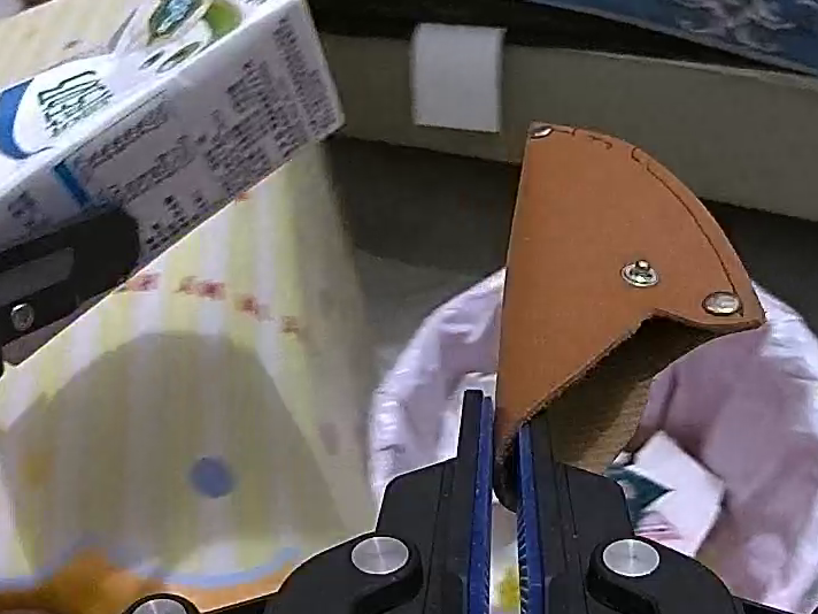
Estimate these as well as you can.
**Question:** To slide the brown leather pouch toward the centre of the photo, which side of it should I push, left or right?
**Answer:** Right.

**Question:** If I flick the brown leather pouch sideways toward whichever left-or-right border of the image is farthest, does it go right or left?
**Answer:** Left.

**Question:** Is a rightward sweep from the image centre the one that risks meeting the small white box @ (209, 86)?
**Answer:** No.

**Question:** Mirror this picture across its horizontal midline: is the small white box @ (209, 86) now left or right of centre?
**Answer:** Left.

